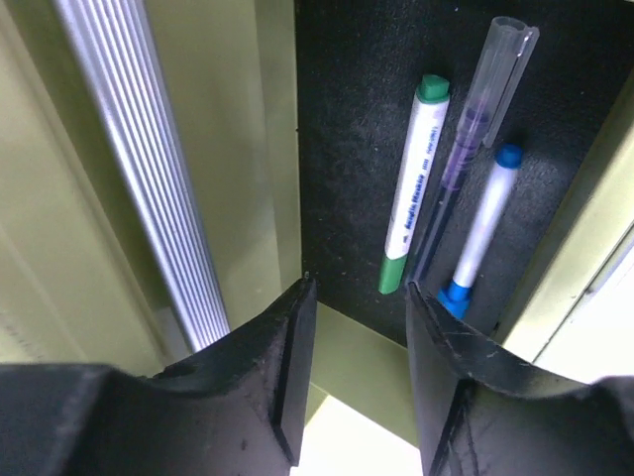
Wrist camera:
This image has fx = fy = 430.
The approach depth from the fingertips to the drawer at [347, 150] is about 0.08 m.
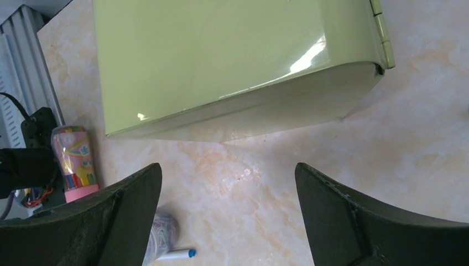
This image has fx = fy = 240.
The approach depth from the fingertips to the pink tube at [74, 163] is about 0.11 m.
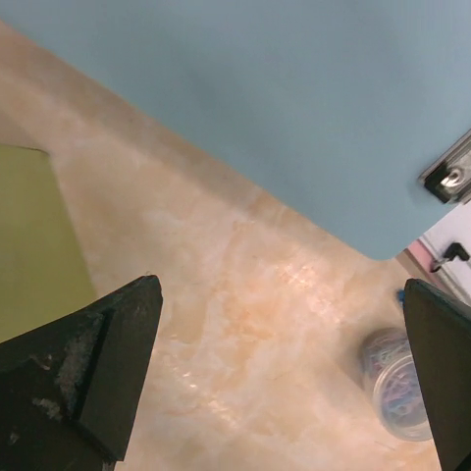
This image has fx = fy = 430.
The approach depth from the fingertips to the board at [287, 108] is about 0.10 m.
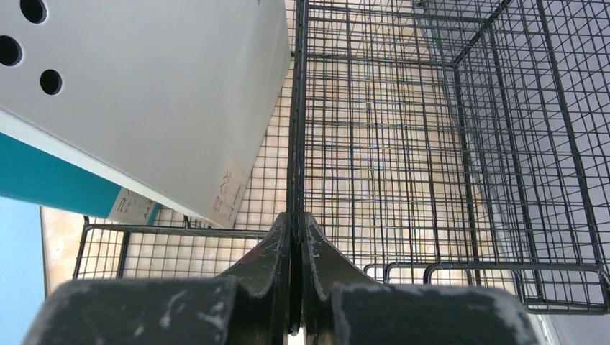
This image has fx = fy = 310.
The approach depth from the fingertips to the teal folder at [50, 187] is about 0.05 m.
